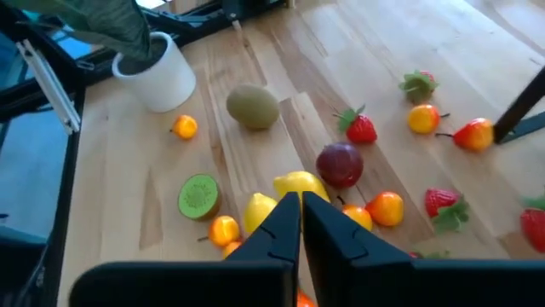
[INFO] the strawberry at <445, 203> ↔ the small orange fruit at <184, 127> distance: 0.313 metres
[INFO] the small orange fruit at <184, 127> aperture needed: 0.030 metres
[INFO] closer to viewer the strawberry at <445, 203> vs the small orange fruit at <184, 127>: the strawberry
